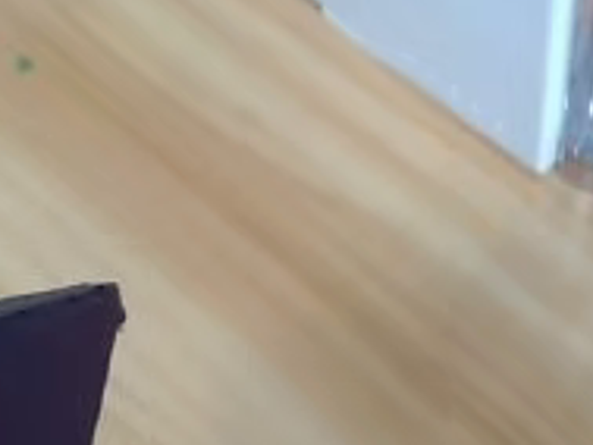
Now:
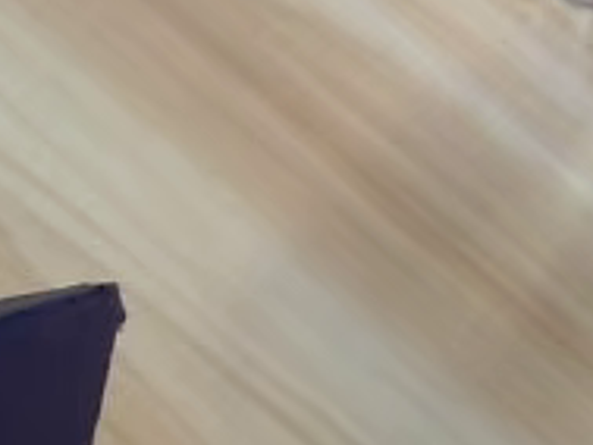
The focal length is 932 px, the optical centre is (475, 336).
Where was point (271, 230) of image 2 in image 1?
[295, 395]
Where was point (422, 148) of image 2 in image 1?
[437, 318]
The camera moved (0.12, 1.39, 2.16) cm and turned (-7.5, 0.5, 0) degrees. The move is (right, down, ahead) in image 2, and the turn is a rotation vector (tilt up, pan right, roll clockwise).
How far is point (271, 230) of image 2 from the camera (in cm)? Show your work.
Same point in image 1: (295, 395)
Lens distortion: small
Corrected for the turn = (295, 395) rotated by (7.5, -0.5, 0) degrees = (286, 273)
Disparity in y = 273 − 230 = 43 px
Pixels from centre = 273 − 336 = -63 px
Depth = (focal length × move down − pixels from centre × move ahead) / disparity = (932 × 1.39 − (-63) × 2.16) / 43 = (1295.48 − (-136.08)) / 43 = 1431.56 / 43 = 33.3 cm
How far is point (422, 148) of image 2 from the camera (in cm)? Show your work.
Same point in image 1: (437, 318)
Lens distortion: small
Corrected for the turn = (437, 318) rotated by (7.5, -0.5, 0) degrees = (428, 195)
Disparity in y = 195 − 148 = 47 px
Pixels from centre = 195 − 336 = -141 px
Depth = (focal length × move down − pixels from centre × move ahead) / disparity = (932 × 1.39 − (-141) × 2.16) / 47 = (1295.48 − (-304.56)) / 47 = 1600.04 / 47 = 34.0 cm
